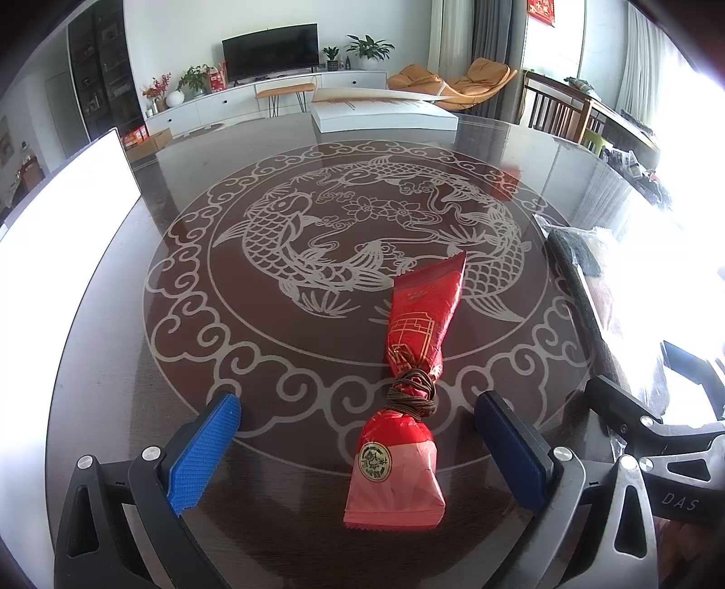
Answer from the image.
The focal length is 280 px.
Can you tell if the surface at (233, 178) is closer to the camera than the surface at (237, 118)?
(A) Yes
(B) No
A
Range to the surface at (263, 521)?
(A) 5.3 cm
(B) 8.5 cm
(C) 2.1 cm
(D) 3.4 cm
B
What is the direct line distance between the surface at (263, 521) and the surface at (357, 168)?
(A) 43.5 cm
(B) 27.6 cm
B
